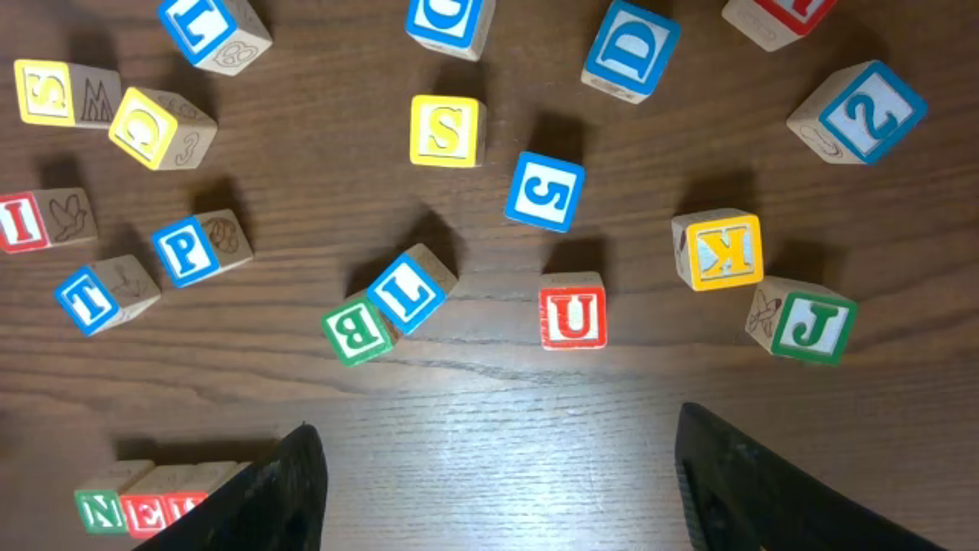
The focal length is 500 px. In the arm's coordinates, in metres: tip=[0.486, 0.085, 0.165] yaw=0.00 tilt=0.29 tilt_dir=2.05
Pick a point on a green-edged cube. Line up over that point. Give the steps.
Green-edged cube: pixel (361, 335)
Spot straight below the gripper: (530, 283)
Offset right in the image ≈ -0.082 m
Offset up in the image ≈ -0.023 m
Image right, in the arm's axes = (cos(yaw), sin(yaw)) = (cos(0.00), sin(0.00)) = (1.000, 0.000)
Image up, in the arm's axes = (-sin(yaw), cos(yaw)) = (0.000, 1.000)
Move = offset right * image right + offset up * image up = -0.082 * (1.000, 0.000) + (-0.023) * (0.000, 1.000) = (-0.082, -0.023) m
Target = tip + move = (0.486, 0.085) + (-0.082, -0.023) = (0.404, 0.062) m
Distance to move = sqrt((-0.082)^2 + (-0.023)^2) = 0.085 m
Lined up before moving (within 0.02 m)? 0.085 >= 0.02, so no
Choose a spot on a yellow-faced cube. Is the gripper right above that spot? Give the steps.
Yellow-faced cube: pixel (447, 117)
Spot straight below the gripper: (530, 283)
Offset right in the image ≈ -0.037 m
Offset up in the image ≈ 0.081 m
Image right, in the arm's axes = (cos(yaw), sin(yaw)) = (cos(0.00), sin(0.00)) = (1.000, 0.000)
Image up, in the arm's axes = (-sin(yaw), cos(yaw)) = (0.000, 1.000)
Move = offset right * image right + offset up * image up = -0.037 * (1.000, 0.000) + 0.081 * (0.000, 1.000) = (-0.037, 0.081) m
Target = tip + move = (0.486, 0.085) + (-0.037, 0.081) = (0.449, 0.166) m
Distance to move = sqrt((-0.037)^2 + 0.081^2) = 0.089 m
Lined up (within 0.02 m)? 0.089 >= 0.02, so no
